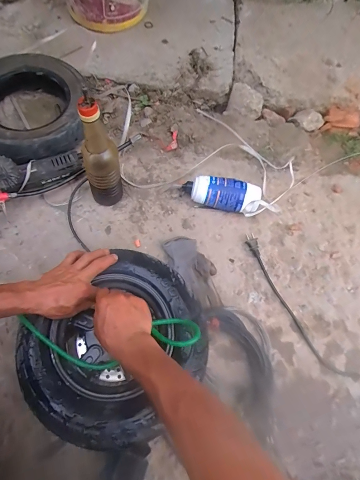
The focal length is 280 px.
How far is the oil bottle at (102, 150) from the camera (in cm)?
57.9
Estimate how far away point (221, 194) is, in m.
0.656
